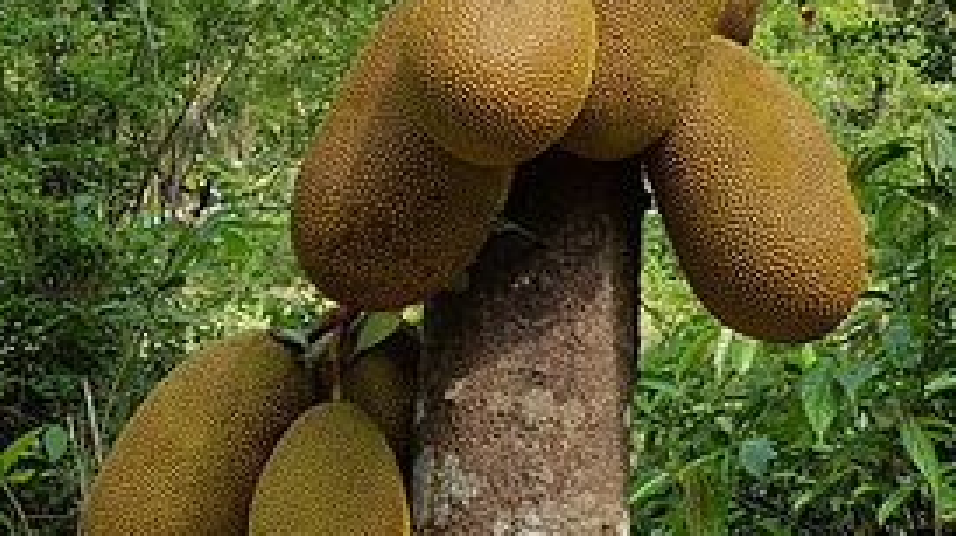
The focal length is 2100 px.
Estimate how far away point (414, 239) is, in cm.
249.3
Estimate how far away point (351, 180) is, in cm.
251.4
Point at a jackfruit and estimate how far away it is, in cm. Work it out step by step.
Pixel: (386, 190)
Edge pixels: (383, 19), (397, 306)
Size in pixels = sqrt((397 - 383)^2 + (306 - 19)^2) = 287 px
Physical size: about 34.3 cm
Distance from the camera = focal length * physical size / size in pixels = 2100 * 34.3 / 287 = 251.0 cm
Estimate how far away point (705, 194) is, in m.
2.60
